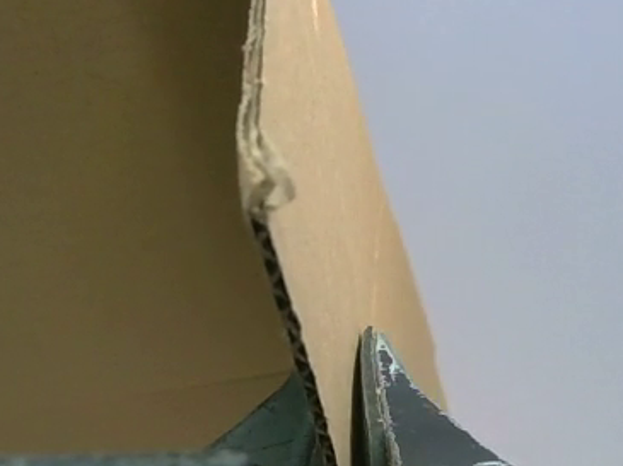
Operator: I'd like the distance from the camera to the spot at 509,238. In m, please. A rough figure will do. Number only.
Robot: 0.62
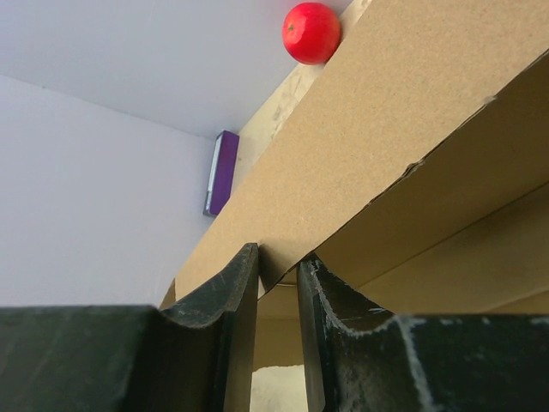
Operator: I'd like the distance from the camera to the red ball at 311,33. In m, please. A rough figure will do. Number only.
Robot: 0.43
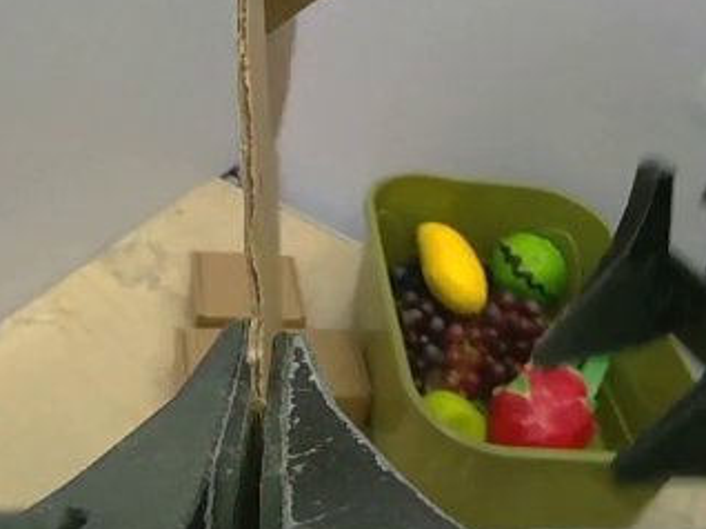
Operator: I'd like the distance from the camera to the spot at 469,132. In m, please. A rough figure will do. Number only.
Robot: 1.03
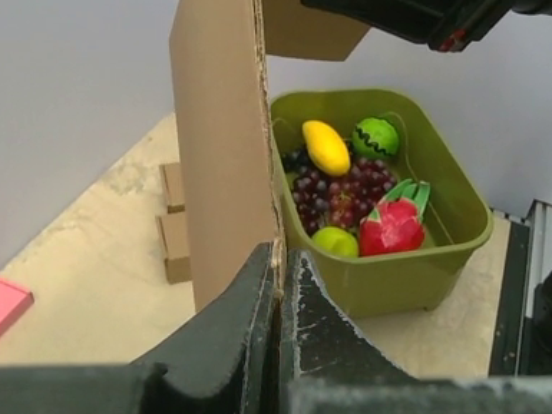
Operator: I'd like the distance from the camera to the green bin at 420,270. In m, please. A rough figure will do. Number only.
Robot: 0.72
